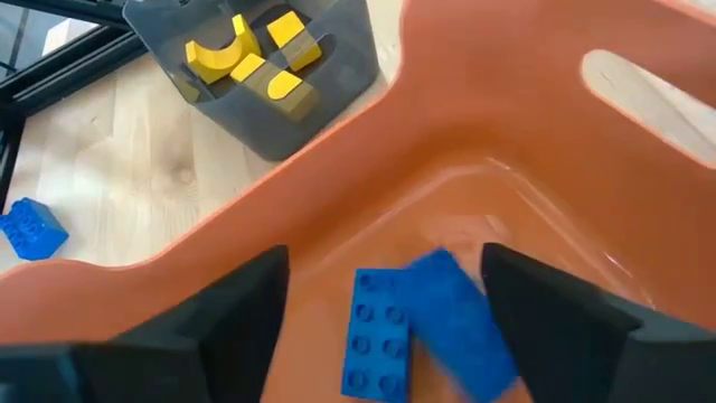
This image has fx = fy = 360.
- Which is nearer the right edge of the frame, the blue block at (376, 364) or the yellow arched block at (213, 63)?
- the blue block
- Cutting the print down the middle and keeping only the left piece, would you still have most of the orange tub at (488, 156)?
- no
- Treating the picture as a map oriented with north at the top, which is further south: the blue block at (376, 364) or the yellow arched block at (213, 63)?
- the blue block
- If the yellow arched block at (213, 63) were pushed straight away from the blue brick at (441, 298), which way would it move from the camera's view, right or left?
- left
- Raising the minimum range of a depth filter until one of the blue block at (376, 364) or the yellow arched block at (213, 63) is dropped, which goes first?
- the blue block
